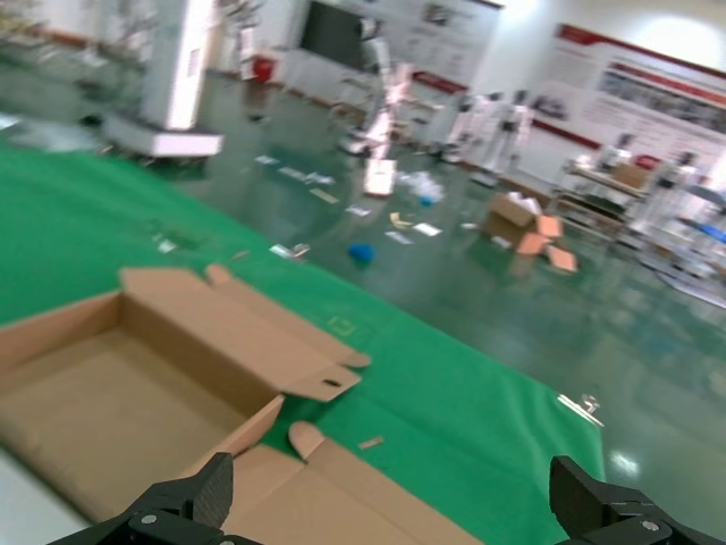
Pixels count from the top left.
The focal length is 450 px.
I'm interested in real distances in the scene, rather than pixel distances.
distance from point (172, 108) to point (683, 370) is roughly 4.06 m
Point (683, 370) sits 3.25 m from the camera.
Measured from the camera, the closer of point (59, 92) and point (128, 144) is point (128, 144).
Between point (652, 207) and point (172, 108), the object deeper in the scene is point (652, 207).
Along the camera's viewing axis, point (320, 274) is 0.85 m out.
